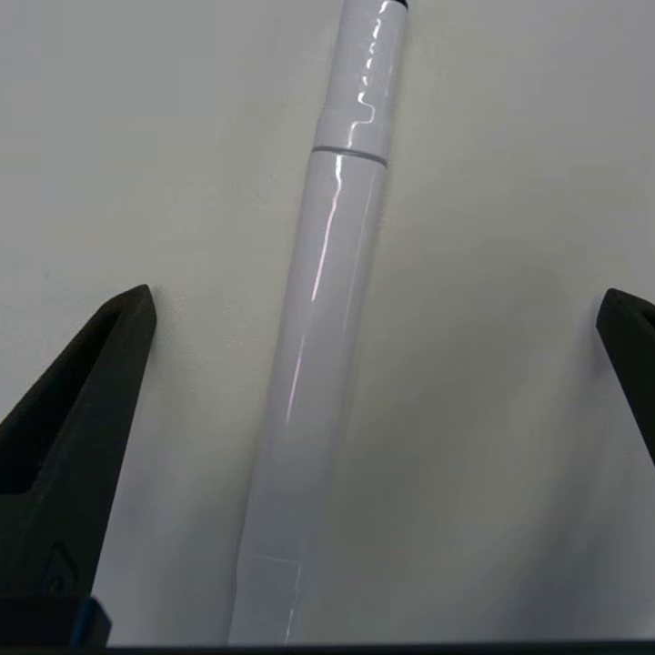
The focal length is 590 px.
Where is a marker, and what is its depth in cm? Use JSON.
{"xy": [318, 346], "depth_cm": 13.1}
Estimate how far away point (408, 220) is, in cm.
13.3
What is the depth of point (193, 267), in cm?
13.1
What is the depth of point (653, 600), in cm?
13.5
